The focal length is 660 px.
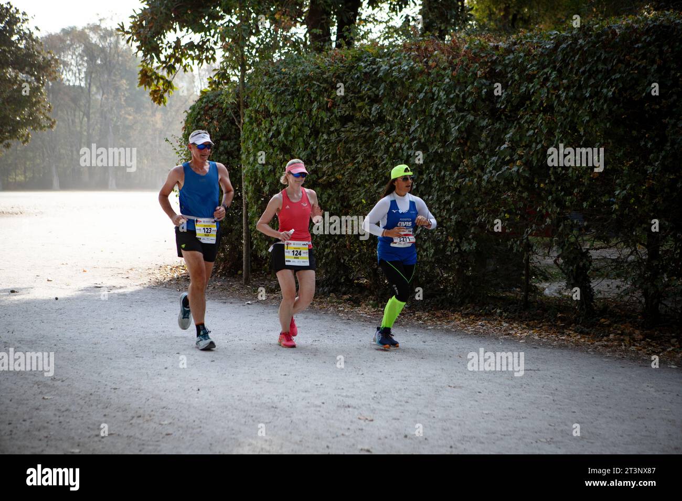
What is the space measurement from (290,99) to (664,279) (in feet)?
19.6

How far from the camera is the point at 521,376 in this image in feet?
20.2

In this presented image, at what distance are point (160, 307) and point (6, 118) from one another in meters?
28.7

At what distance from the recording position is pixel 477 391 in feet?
18.6

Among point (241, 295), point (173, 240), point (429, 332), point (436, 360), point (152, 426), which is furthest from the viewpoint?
point (173, 240)

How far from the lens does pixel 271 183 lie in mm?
10961

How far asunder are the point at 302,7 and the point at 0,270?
327 inches

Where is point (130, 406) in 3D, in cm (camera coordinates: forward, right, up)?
(501, -159, -118)

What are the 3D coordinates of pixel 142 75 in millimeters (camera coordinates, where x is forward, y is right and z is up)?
(16516, -4944, 4369)

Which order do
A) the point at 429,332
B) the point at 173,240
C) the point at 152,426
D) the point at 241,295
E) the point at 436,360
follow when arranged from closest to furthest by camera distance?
the point at 152,426 < the point at 436,360 < the point at 429,332 < the point at 241,295 < the point at 173,240

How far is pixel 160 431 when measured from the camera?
4.47 meters

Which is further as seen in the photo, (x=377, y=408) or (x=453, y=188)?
(x=453, y=188)

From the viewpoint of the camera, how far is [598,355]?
23.2 feet

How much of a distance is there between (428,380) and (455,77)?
4168mm

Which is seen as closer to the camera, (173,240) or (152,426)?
(152,426)

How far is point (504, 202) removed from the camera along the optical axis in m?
8.23

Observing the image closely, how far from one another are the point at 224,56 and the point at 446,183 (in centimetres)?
484

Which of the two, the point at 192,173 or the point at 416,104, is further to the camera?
the point at 416,104

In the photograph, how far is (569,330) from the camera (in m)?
8.03

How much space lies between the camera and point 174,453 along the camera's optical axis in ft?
13.4

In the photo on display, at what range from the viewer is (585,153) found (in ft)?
24.3

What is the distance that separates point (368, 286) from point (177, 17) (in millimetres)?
8423

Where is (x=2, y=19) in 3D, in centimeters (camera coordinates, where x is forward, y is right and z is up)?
(3484, -1779, 1217)
